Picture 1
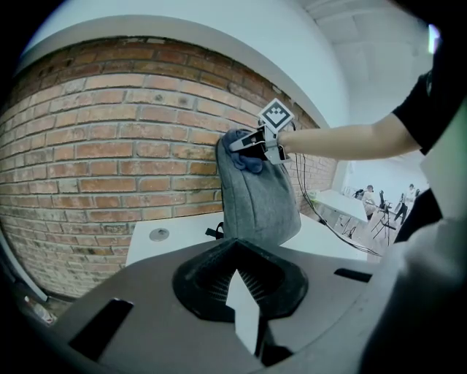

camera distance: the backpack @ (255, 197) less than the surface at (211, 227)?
Yes
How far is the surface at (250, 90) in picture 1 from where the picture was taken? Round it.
Around 41 cm
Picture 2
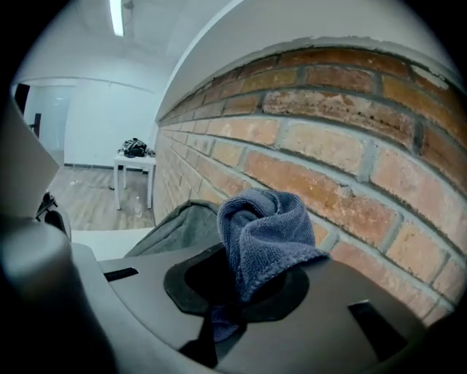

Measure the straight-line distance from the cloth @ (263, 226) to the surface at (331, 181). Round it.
Around 11 cm
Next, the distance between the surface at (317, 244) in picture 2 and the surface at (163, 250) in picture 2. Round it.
Around 21 cm
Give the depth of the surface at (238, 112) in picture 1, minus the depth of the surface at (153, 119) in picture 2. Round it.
-177 cm
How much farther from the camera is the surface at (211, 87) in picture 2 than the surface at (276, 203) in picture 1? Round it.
5 cm
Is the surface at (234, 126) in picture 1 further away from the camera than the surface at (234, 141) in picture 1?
Yes
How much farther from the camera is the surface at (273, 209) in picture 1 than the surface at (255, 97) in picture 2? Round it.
9 cm
